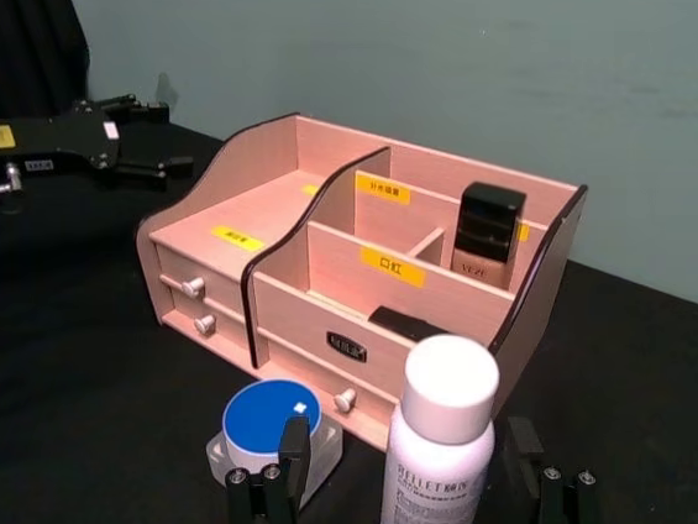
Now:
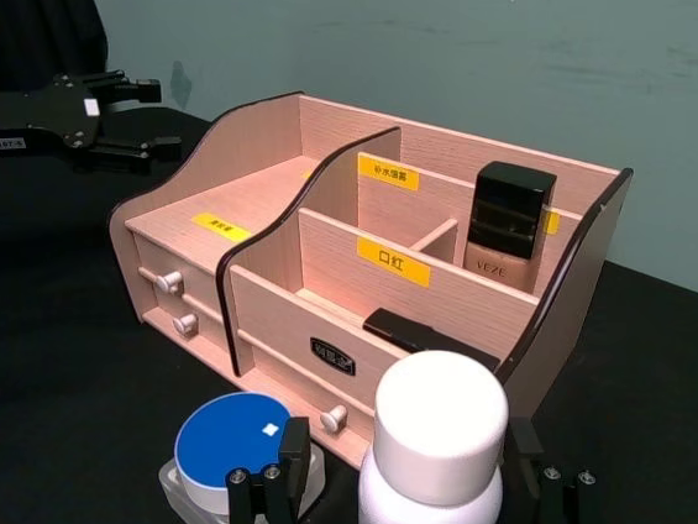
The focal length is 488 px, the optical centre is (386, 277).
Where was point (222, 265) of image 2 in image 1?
[247, 272]
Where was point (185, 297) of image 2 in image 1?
[206, 300]
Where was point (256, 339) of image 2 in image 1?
[274, 335]
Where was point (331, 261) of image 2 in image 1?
[337, 266]
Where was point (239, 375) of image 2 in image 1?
[256, 367]
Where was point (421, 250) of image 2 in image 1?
[416, 256]
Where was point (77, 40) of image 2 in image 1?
[59, 50]
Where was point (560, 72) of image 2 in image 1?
[526, 95]
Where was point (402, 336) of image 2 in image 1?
[402, 328]
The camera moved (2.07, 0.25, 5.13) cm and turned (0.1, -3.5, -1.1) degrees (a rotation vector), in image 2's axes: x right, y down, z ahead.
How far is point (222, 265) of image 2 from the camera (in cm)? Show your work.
Same point in image 1: (247, 272)
Lens distortion: small
Corrected for the turn = (247, 272) rotated by (-0.1, 3.5, 1.1) degrees = (279, 271)
Disparity in x = 279 - 222 = 57 px
Pixels from centre = 279 - 386 = -107 px
Depth = (focal length × move right - pixels from centre × move ahead) / disparity = (488 × 2.07 - (-107) × 5.13) / 57 = (1010.16 - (-548.91)) / 57 = 1559.07 / 57 = 27.4 cm
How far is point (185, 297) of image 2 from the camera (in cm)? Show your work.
Same point in image 1: (206, 300)
Lens distortion: small
Corrected for the turn = (206, 300) rotated by (-0.1, 3.5, 1.1) degrees = (239, 297)
Disparity in x = 239 - 185 = 54 px
Pixels from centre = 239 - 386 = -147 px
Depth = (focal length × move right - pixels from centre × move ahead) / disparity = (488 × 2.07 - (-147) × 5.13) / 54 = (1010.16 - (-754.11)) / 54 = 1764.27 / 54 = 32.7 cm
